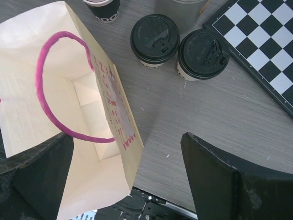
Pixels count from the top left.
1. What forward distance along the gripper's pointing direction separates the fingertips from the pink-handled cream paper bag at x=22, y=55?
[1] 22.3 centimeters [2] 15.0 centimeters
[2] 15.0 centimeters
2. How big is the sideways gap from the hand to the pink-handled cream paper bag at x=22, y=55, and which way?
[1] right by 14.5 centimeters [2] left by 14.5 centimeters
[2] left by 14.5 centimeters
